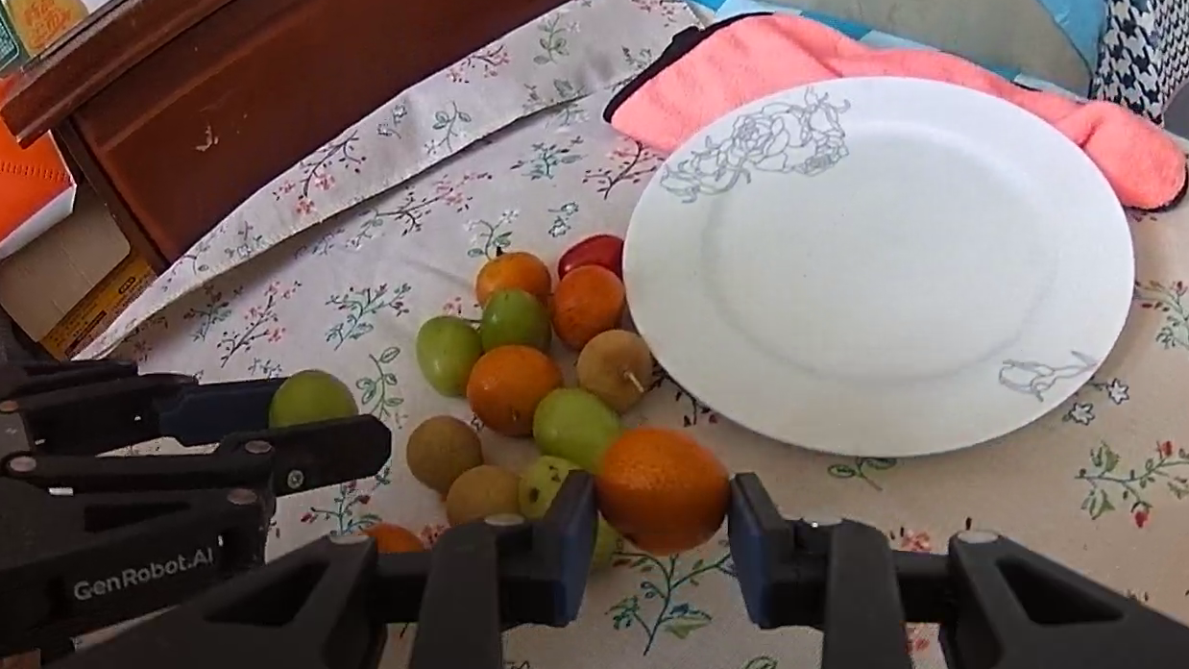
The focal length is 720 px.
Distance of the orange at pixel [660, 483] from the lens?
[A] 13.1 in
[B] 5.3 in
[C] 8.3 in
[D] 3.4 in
B

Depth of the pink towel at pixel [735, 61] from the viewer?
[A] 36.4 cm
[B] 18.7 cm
A

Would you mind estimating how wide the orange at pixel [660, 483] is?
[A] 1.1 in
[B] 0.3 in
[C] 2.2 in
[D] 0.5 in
A

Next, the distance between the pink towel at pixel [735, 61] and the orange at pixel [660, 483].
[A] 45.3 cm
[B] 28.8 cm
B

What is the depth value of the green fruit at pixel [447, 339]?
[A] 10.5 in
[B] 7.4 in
A

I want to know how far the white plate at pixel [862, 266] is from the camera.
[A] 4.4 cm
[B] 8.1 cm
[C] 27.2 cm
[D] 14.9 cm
C

